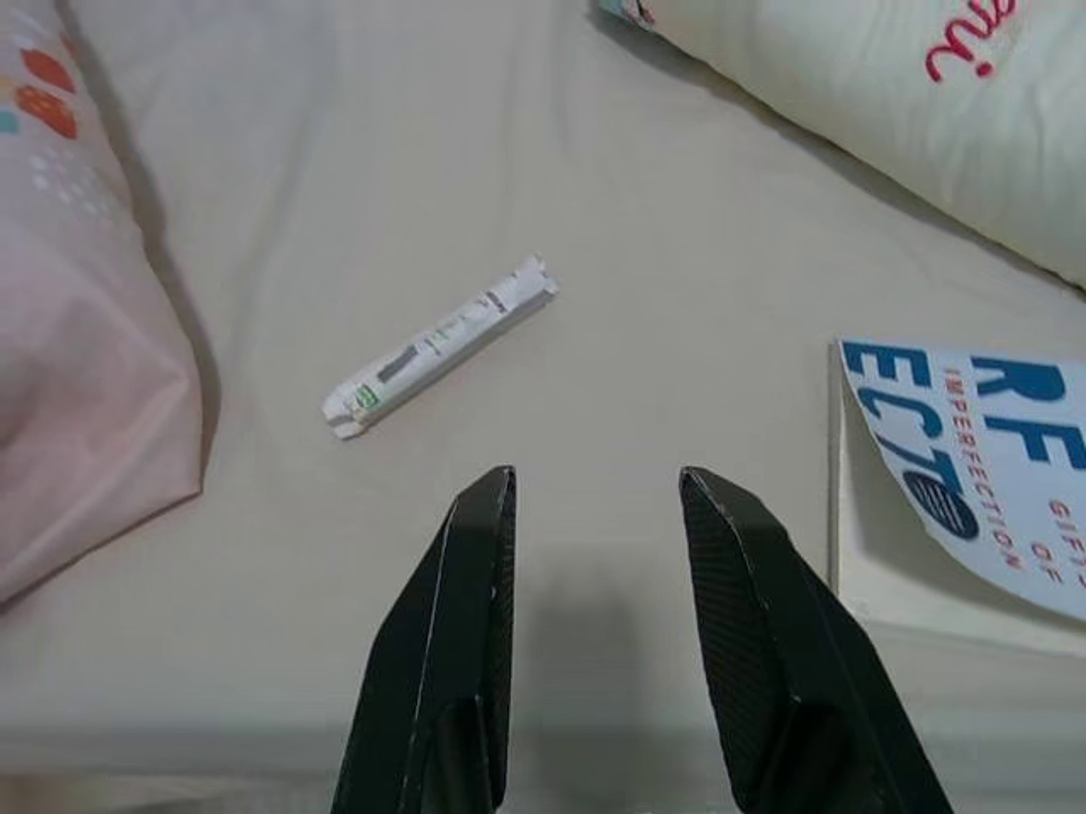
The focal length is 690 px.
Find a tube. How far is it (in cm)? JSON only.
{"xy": [440, 345], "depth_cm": 37.0}
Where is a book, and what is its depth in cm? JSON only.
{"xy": [961, 492], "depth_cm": 28.9}
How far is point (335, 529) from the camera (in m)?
0.343
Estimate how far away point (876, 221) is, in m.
0.406
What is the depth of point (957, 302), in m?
0.373
